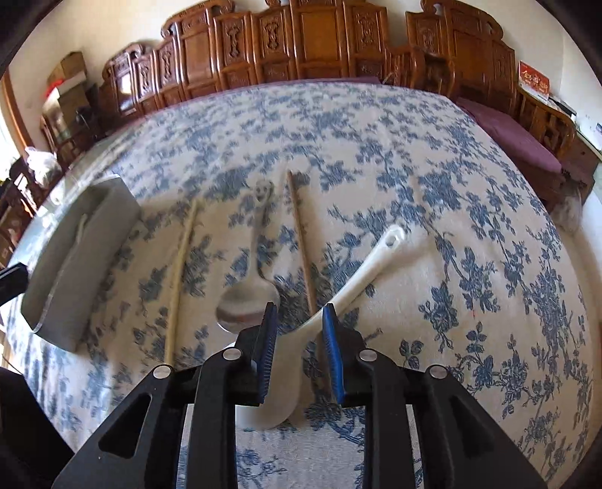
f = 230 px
Question: What's the distance from my viewpoint to the spot at pixel x=171, y=206, in m?
Answer: 0.234

Question: Is the spot at pixel x=315, y=381 nearer the camera than the spot at pixel x=111, y=198 is? Answer yes or no.
Answer: yes

Question: depth of the spot at pixel x=326, y=434
(Unit: m)
Answer: 0.101

Question: distance from the spot at pixel x=113, y=214 to the spot at pixel x=396, y=354, in m?
Answer: 0.290

Question: Between the spot at pixel x=396, y=354 and the spot at pixel x=366, y=199, which is nearer the lens?
Answer: spot at pixel x=396, y=354

Question: In three-dimensional space, how far apart are the spot at pixel x=326, y=434 and the spot at pixel x=171, y=206, in m?
Answer: 0.262

Question: How far into the scene is the spot at pixel x=113, y=214, counting from the camera, in m?
Answer: 0.189

Question: how far is the spot at pixel x=111, y=198 from the spot at pixel x=366, y=199 in real life
(Unit: m)
Answer: 0.266

